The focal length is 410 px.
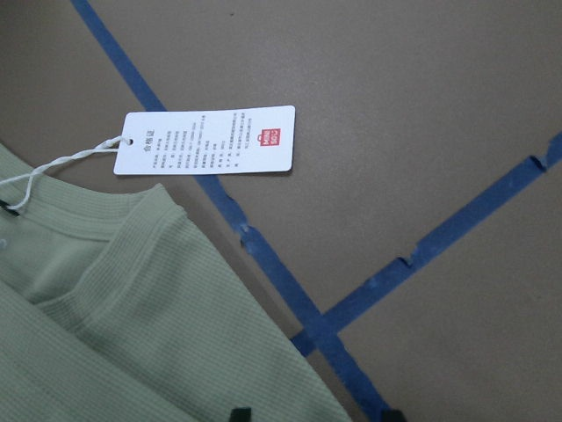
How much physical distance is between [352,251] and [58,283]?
0.15 m

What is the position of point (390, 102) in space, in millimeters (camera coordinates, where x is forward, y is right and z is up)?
(213, 57, 56)

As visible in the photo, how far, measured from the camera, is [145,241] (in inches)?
7.98

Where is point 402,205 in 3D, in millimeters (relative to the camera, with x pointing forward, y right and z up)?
(190, 56, 2)

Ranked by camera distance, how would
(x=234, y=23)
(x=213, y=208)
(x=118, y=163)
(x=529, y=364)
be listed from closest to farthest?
(x=529, y=364) → (x=213, y=208) → (x=118, y=163) → (x=234, y=23)

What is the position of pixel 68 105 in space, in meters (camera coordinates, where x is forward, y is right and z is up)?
(0.254, -0.133, 0.065)

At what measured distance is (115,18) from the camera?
0.909ft

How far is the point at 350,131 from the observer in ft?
0.69

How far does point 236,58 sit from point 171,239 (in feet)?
0.38

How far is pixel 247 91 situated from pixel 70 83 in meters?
0.12

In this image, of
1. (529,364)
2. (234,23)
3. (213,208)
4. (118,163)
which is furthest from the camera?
(234,23)

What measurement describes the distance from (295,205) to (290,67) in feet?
0.28

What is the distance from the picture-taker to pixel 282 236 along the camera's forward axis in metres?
0.20

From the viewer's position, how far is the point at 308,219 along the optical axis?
19.7cm

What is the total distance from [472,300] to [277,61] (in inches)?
6.46

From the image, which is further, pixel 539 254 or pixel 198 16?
pixel 198 16

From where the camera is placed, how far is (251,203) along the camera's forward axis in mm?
206

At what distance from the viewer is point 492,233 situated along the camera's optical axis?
0.17 metres

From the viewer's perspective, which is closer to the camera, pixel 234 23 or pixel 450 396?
pixel 450 396

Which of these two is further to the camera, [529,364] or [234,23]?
[234,23]

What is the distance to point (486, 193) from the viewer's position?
18.4 centimetres

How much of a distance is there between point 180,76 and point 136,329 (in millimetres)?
148

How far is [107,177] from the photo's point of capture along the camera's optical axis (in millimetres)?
229
